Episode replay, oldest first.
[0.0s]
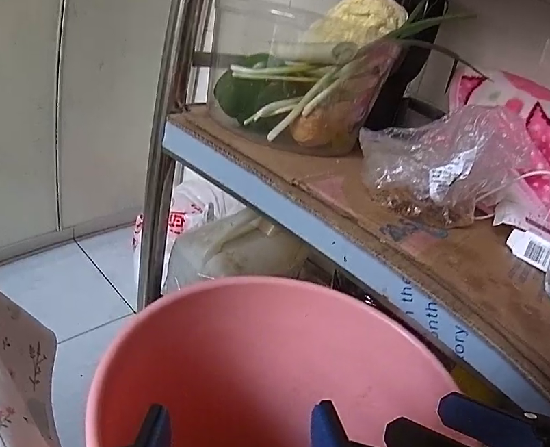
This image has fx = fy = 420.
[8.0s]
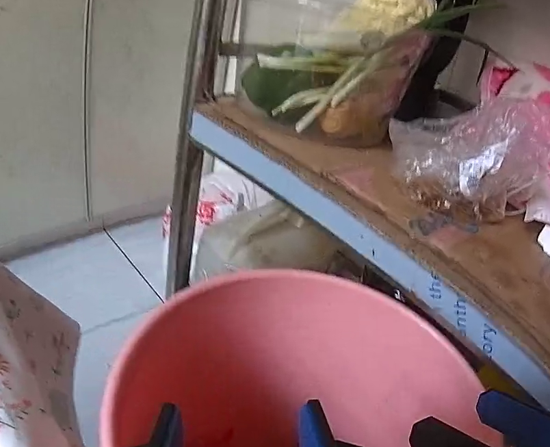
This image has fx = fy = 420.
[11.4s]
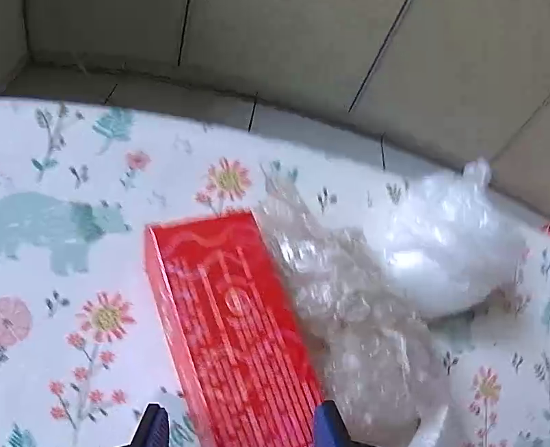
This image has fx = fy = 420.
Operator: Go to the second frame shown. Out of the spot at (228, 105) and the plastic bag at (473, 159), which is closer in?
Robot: The plastic bag at (473, 159).
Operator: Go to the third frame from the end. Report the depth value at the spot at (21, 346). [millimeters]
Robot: 277 millimeters.
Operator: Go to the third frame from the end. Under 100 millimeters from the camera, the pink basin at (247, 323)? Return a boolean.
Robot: False
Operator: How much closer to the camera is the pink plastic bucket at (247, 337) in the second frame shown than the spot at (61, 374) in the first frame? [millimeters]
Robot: 425 millimeters.
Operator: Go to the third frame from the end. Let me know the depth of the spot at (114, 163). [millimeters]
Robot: 1015 millimeters.
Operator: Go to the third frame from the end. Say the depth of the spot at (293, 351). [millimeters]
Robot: 307 millimeters.
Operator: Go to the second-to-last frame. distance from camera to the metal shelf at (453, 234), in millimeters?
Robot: 325 millimeters.
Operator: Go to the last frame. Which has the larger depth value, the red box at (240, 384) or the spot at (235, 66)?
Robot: The spot at (235, 66).
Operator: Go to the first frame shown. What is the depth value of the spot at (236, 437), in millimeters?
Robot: 333 millimeters.
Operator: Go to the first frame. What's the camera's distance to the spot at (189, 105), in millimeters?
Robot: 510 millimeters.
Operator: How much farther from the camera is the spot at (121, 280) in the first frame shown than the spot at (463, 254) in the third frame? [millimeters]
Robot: 813 millimeters.
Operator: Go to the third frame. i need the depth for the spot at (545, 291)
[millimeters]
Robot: 228 millimeters.
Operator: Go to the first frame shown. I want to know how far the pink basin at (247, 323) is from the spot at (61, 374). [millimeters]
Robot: 616 millimeters.
